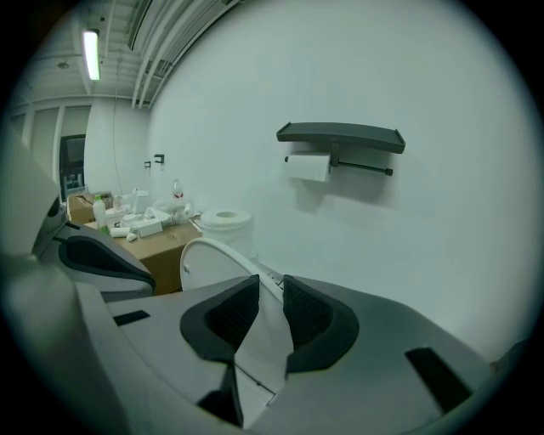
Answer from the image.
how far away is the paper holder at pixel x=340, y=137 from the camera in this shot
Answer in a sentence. It's roughly 0.222 m from the lens.
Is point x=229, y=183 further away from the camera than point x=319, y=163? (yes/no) yes
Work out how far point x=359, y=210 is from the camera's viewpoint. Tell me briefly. About 0.303 m.
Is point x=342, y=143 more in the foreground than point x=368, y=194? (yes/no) yes
